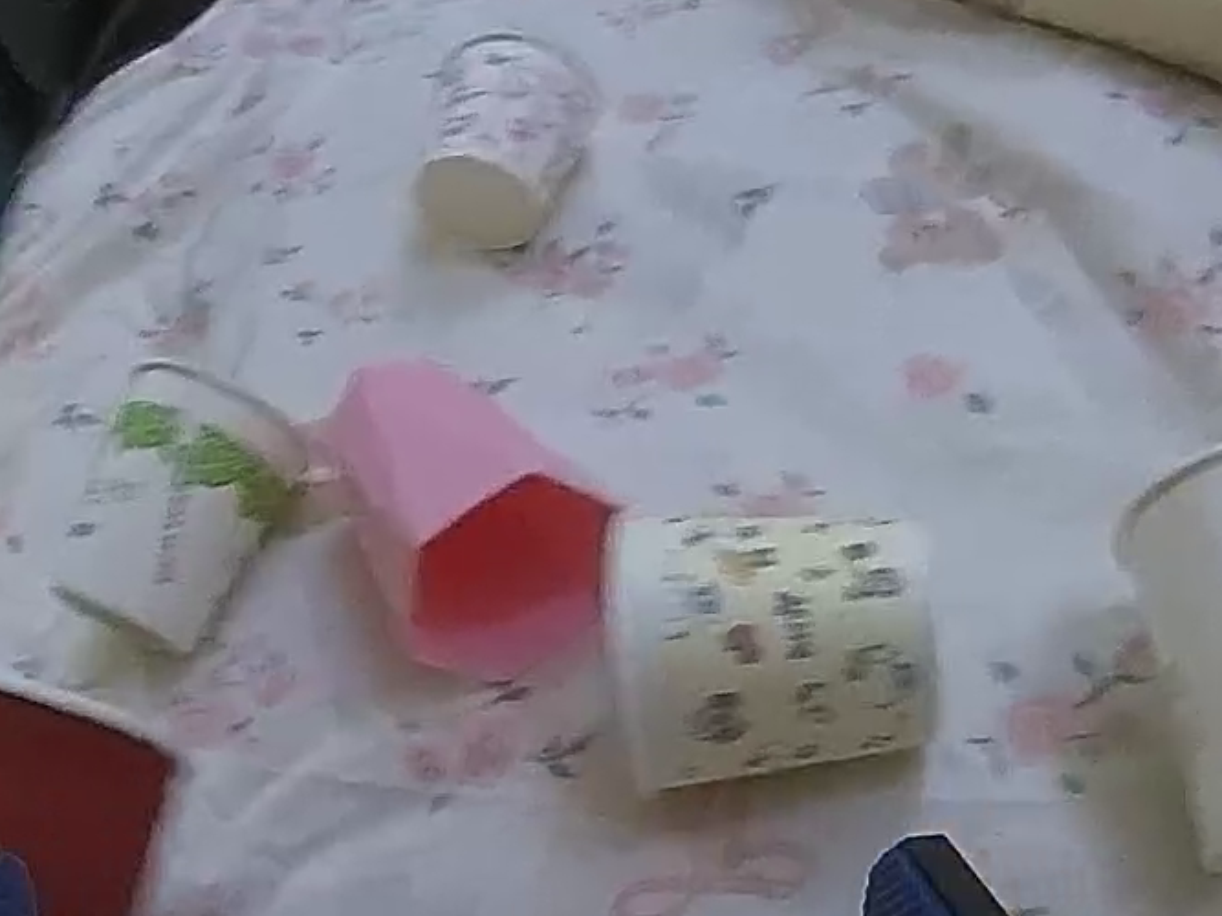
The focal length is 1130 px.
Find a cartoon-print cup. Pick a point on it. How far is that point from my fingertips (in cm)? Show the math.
Where the fingertips would meet: at (456, 853), depth ≈ 12.9 cm
Cartoon-print cup: at (763, 642), depth ≈ 23.3 cm
Ahead = object depth - fingertip depth = 23.3 - 12.9 = 10.4 cm
Right of the fingertips ≈ 6.6 cm
Down from the fingertips ≈ -1.5 cm
Total distance = √(ahead² + right² + down²) = √(10.4² + 6.6² + (-1.5)²) = 12.4 cm
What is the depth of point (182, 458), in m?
0.351
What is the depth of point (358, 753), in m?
0.323
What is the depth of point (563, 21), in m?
0.551
